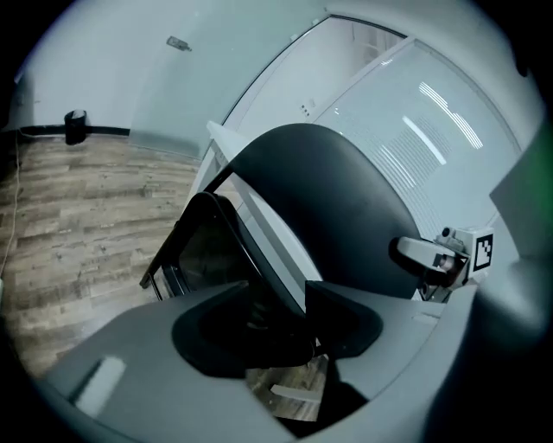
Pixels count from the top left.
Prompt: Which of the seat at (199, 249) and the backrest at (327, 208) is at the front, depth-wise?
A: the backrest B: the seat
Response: A

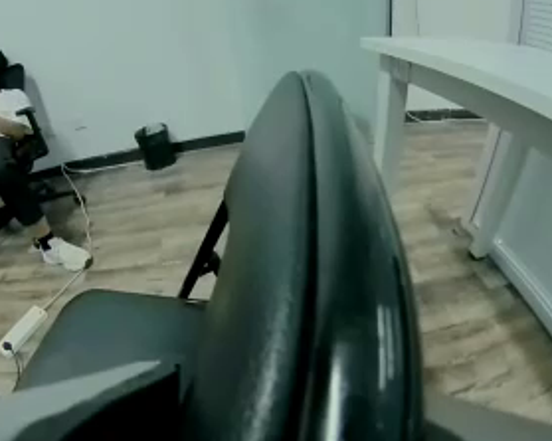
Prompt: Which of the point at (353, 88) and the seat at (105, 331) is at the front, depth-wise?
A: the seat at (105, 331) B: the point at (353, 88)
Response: A

